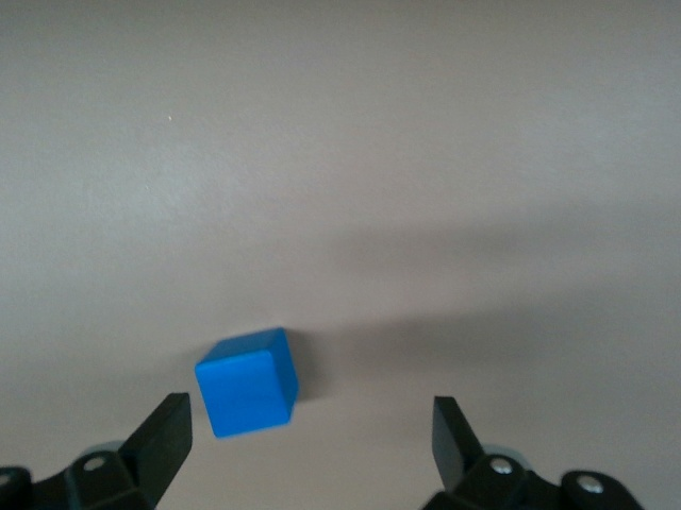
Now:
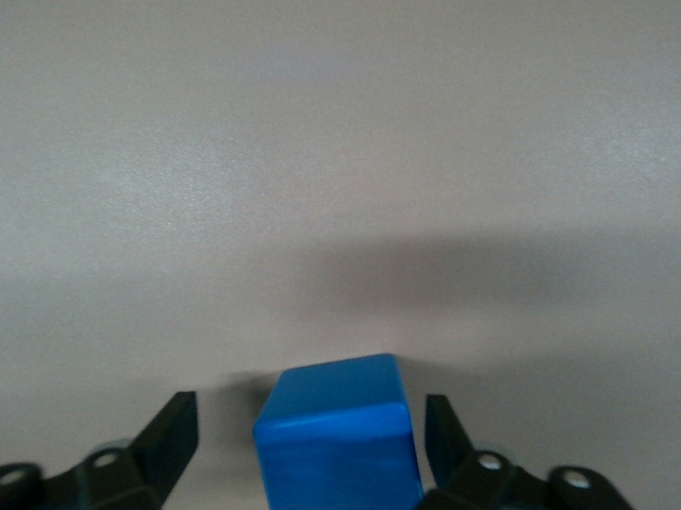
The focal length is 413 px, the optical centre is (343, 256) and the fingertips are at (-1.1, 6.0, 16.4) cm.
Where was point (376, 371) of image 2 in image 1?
[267, 336]
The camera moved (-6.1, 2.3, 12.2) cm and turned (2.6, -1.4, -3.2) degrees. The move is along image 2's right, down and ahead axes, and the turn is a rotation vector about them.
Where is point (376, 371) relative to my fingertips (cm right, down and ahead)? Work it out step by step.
In image 1: (267, 336)
Lens distortion: small
Without the rotation = (267, 336) rotated by (-2.6, 1.4, 3.2) degrees = (272, 351)
Parallax in x = 272 - 376 = -104 px
Pixels from centre = 272 - 343 = -71 px
Depth = (focal length * move right - pixels from centre * move ahead) / parallax = (413 * (-6.1) - (-71) * 12.2) / (-104) = (-2519.3 - (-866.2)) / (-104) = -1653.1 / (-104) = 15.9 cm
Right of the camera = (x - centre x) * depth / focal length = (376 - 343) * 15.9 / 413 = 1.3 cm
Down from the camera = (y - centre y) * depth / focal length = (371 - 256) * 15.9 / 413 = 4.4 cm
Offset = (right, down, depth) - fingertips = (1.3, 4.4, 15.9) - (-1.1, 6.0, 16.4) = (2.4, -1.6, -0.5) cm
Between the fingers? maybe
